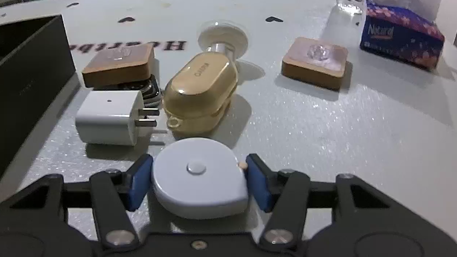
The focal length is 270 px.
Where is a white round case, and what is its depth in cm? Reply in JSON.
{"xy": [200, 181], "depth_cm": 11.8}
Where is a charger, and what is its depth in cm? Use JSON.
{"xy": [110, 119], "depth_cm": 17.3}
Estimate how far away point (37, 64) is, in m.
0.207
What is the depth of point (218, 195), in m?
0.111
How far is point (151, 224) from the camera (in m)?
0.135
